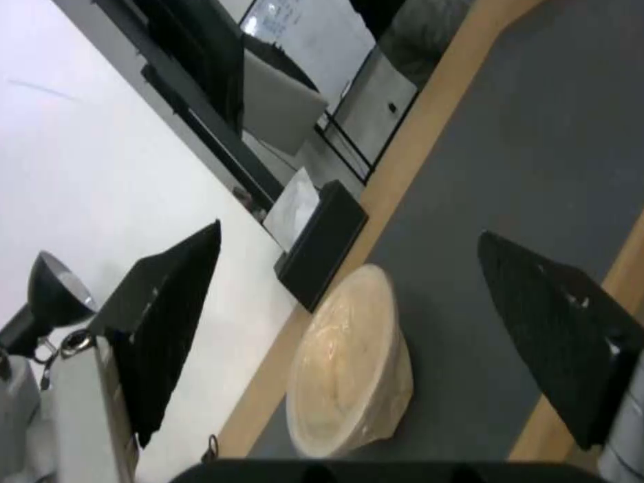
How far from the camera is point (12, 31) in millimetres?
683

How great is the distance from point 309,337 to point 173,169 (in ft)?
1.72

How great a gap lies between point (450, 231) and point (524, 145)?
10.8cm

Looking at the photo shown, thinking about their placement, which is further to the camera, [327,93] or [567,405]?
[327,93]

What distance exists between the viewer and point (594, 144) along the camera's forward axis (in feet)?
0.97

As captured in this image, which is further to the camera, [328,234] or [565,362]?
[328,234]

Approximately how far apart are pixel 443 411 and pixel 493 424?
0.157 feet

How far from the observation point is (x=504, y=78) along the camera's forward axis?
517 mm

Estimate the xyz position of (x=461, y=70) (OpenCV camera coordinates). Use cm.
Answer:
(29.6, -27.3, 71.1)

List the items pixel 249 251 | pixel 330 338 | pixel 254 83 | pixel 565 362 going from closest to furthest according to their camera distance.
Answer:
pixel 565 362 → pixel 330 338 → pixel 249 251 → pixel 254 83

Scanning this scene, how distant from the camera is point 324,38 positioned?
9.204ft

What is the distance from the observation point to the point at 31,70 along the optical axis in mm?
693

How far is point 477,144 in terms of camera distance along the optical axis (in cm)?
47.5

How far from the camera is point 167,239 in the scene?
2.533 feet

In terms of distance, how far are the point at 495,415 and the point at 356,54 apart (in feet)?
9.64

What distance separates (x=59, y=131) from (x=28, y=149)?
0.210ft

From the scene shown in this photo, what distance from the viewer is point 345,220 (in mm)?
690

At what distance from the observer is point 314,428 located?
1.016ft

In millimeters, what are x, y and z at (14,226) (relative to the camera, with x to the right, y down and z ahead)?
(-643, -23, 695)

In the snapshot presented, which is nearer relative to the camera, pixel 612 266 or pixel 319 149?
pixel 612 266

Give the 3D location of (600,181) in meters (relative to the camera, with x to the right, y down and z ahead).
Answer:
(0.226, -0.036, 0.269)

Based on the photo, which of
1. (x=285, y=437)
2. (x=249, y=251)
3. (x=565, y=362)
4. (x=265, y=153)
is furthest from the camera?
(x=265, y=153)

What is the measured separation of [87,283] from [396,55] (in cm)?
115.7
